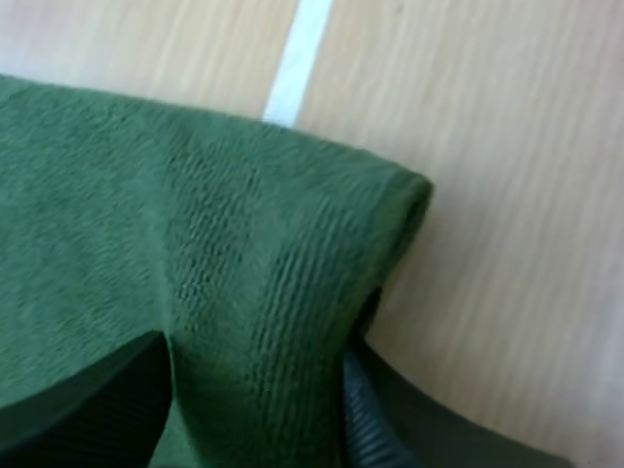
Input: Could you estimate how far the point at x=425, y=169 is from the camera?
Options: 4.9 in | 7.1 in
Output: 4.9 in
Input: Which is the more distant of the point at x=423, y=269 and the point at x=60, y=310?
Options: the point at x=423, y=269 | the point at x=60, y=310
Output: the point at x=60, y=310
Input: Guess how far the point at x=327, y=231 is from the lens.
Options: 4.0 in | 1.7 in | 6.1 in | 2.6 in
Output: 4.0 in
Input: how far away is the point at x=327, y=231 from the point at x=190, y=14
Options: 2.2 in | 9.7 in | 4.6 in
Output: 4.6 in
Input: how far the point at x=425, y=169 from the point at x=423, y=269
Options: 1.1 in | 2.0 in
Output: 1.1 in
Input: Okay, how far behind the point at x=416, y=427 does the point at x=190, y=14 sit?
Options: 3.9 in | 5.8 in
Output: 3.9 in
